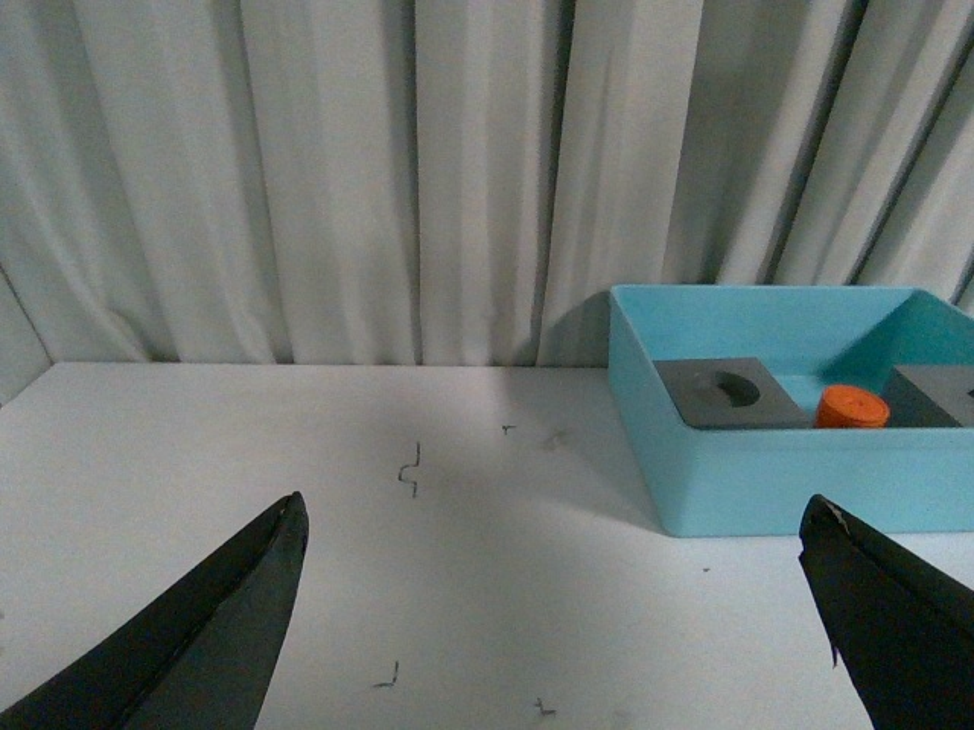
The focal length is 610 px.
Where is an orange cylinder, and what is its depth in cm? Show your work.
Position in the image: (846, 406)
Opposite edges: (819, 406), (888, 406)
Apparent size = 888 - 819 = 69 px
Actual size ~ 4.9 cm
Distance = focal length * actual size / apparent size = 610 * 4.9 / 69 = 43.3 cm
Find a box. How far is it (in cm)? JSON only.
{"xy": [719, 482], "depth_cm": 40.9}
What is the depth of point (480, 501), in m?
0.477
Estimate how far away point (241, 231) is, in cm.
55.8
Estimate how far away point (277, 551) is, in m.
0.088
